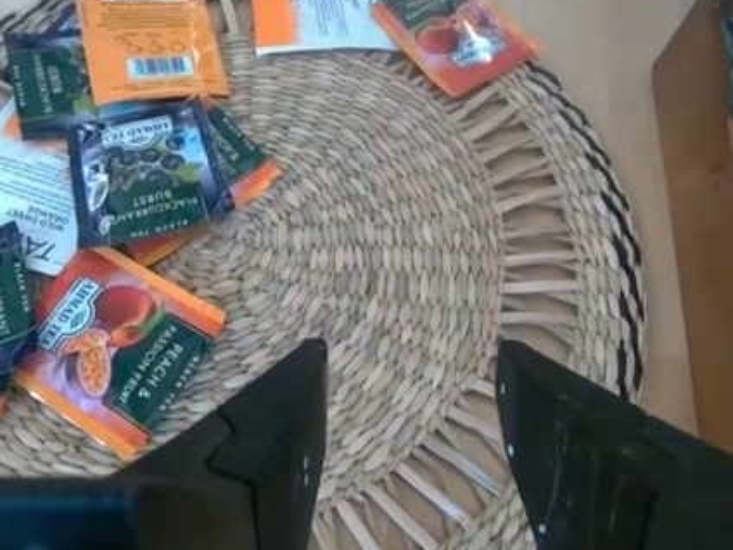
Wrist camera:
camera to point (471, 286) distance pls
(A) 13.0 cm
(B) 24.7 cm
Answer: (B) 24.7 cm
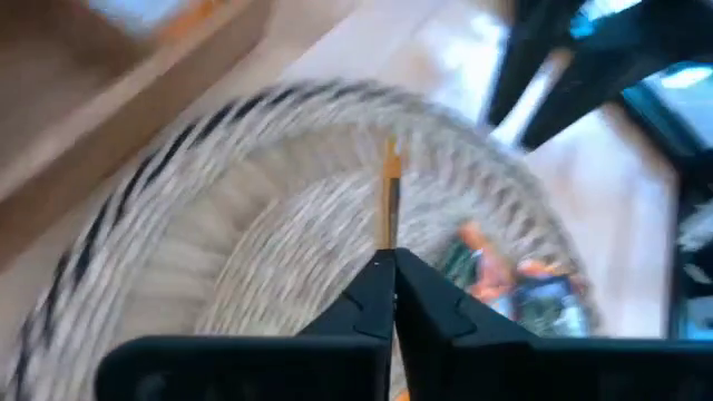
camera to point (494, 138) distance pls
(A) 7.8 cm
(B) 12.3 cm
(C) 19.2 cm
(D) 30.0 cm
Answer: (D) 30.0 cm
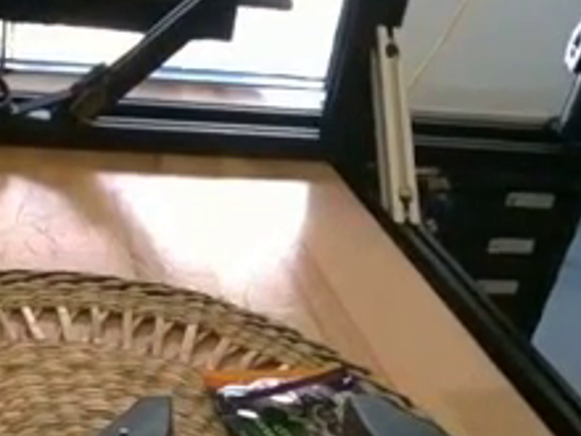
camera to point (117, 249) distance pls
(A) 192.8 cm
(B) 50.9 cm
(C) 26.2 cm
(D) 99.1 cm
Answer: (B) 50.9 cm
